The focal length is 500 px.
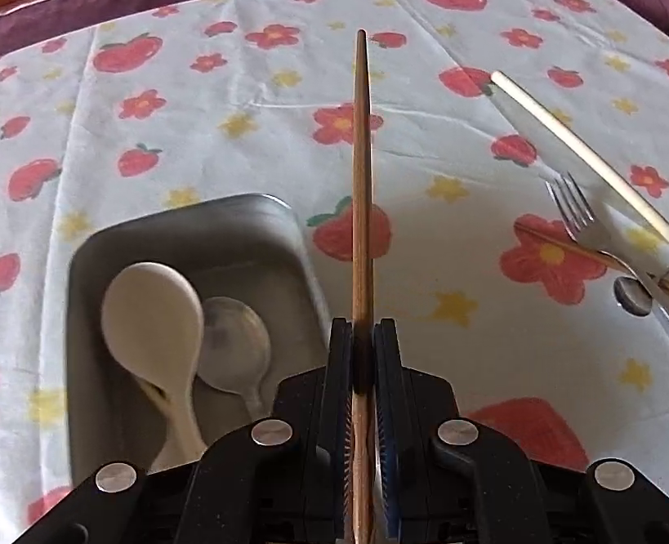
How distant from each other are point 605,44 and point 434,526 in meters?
0.554

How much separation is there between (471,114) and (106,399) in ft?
1.080

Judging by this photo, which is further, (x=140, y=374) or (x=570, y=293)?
(x=570, y=293)

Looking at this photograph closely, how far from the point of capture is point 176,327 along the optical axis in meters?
0.240

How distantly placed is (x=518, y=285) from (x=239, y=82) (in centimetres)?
29.5

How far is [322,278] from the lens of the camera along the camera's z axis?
0.290 metres

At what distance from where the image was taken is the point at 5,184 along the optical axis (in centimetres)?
35.4

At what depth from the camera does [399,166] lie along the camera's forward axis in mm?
344

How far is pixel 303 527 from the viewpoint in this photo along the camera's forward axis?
0.072 metres

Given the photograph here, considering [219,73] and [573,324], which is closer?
[573,324]

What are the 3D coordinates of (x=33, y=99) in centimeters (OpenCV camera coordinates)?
(-31.5, -16.7, 43.1)

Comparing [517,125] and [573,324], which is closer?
[573,324]

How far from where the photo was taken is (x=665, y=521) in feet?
0.185

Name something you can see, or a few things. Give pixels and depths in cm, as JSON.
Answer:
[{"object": "white spoon", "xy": [153, 308], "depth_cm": 24.1}, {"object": "metal spoon", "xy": [234, 349], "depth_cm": 24.9}, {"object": "dark brown chopstick", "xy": [363, 185], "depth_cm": 15.3}, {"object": "grey metal tray", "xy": [283, 218], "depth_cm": 25.7}]

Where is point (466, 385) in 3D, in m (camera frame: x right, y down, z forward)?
(0.066, 0.059, 0.246)

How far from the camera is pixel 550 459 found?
0.717ft

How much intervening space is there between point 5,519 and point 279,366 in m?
0.180

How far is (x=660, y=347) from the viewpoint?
247 millimetres
